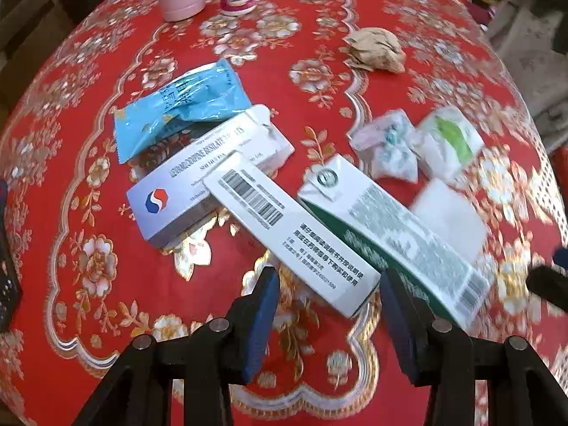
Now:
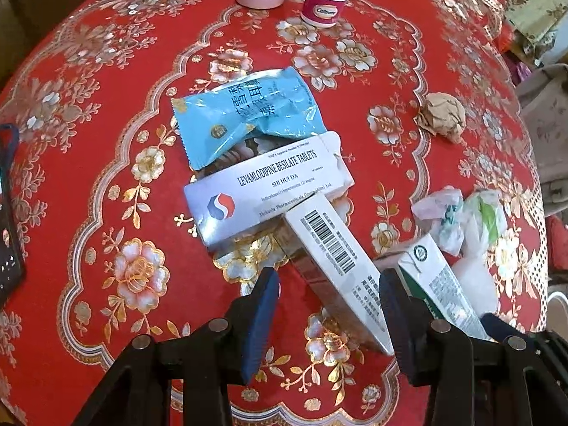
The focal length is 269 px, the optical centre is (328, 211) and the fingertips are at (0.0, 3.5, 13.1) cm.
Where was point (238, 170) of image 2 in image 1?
[171, 163]
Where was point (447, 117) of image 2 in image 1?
[375, 47]
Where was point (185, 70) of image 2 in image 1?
[123, 89]
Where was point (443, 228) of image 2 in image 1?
[385, 151]
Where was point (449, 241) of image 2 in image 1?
[391, 163]
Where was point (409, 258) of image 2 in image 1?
[311, 187]
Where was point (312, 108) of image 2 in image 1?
[235, 87]
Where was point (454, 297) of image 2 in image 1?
[395, 222]
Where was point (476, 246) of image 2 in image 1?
[442, 167]
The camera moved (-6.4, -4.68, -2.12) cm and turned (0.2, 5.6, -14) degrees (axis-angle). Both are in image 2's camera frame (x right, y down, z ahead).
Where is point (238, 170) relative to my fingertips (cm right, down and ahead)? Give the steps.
Match in image 1: (171, 163)
Lens distortion: too large to triangulate
Estimated depth ≈ 17.1 cm
Right of the camera ≈ -6.0 cm
Down from the camera ≈ -2.7 cm
Offset = (right, down, depth) - fingertips = (-6.0, -2.7, 17.1) - (0.0, 3.5, 13.1) = (-6.0, -6.2, 4.0) cm
Is that point where the fingertips would close? no
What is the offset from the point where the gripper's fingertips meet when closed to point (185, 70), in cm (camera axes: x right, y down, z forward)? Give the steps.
Match in image 1: (123, 89)
Lens distortion: too large to triangulate
Estimated depth ≈ 20.2 cm
Right of the camera ≈ -13.4 cm
Down from the camera ≈ -13.3 cm
Offset = (right, down, depth) - fingertips = (-13.4, -13.3, 20.2) - (0.0, 3.5, 13.1) = (-13.4, -16.8, 7.1) cm
Is that point where the fingertips would close? no
